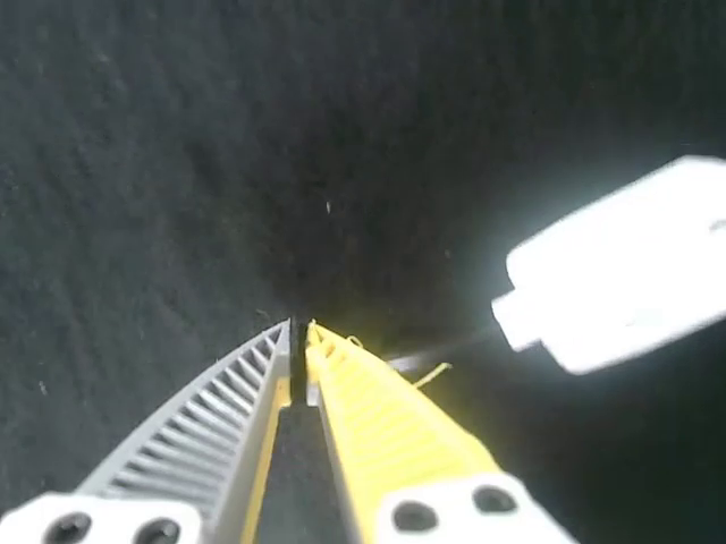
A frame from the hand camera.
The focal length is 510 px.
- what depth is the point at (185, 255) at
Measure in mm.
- 125 mm.
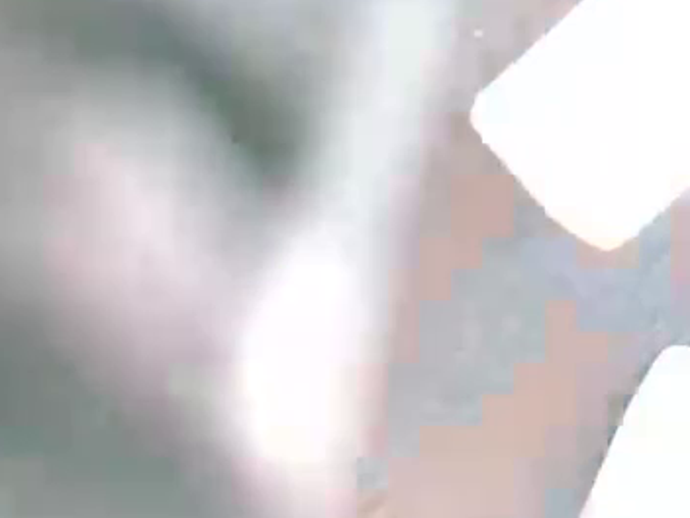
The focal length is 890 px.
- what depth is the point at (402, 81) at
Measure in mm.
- 160 mm.
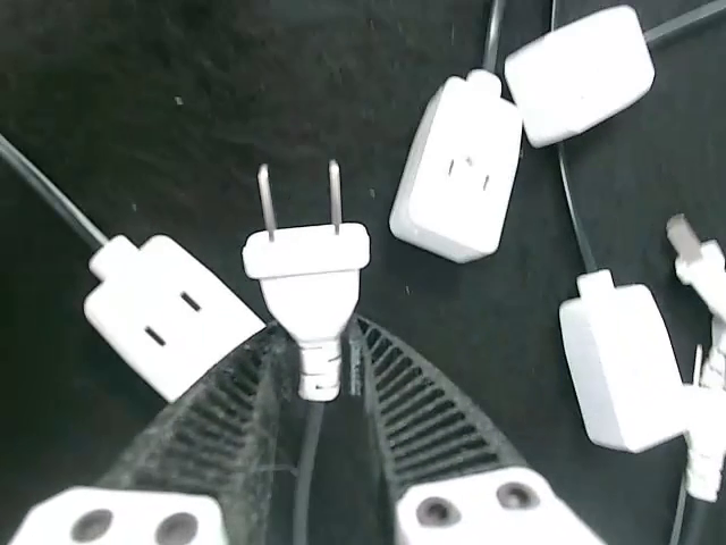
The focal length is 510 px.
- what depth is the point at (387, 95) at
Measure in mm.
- 169 mm.
